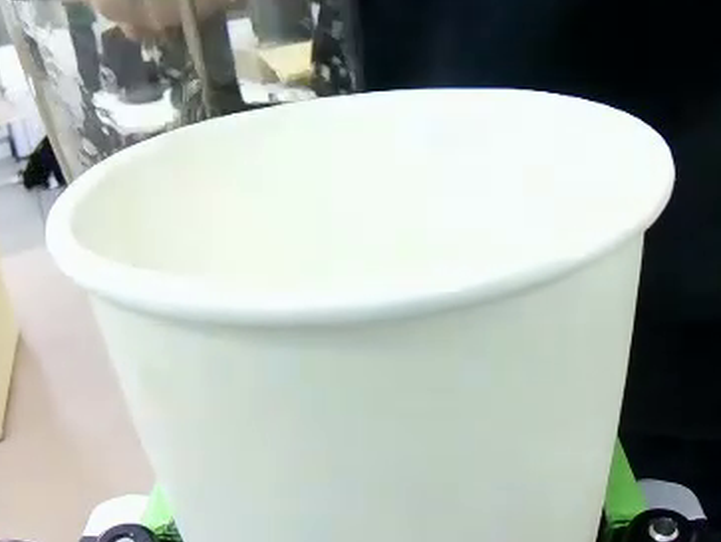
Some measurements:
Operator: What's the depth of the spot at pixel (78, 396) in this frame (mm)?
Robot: 482 millimeters
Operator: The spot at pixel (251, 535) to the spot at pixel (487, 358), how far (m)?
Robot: 0.036 meters
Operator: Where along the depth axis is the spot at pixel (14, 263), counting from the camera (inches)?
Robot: 29.4 inches
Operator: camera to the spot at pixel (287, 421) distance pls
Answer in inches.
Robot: 2.7 inches
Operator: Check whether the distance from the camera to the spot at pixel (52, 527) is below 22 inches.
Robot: Yep
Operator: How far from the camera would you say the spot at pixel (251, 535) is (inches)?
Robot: 3.2 inches
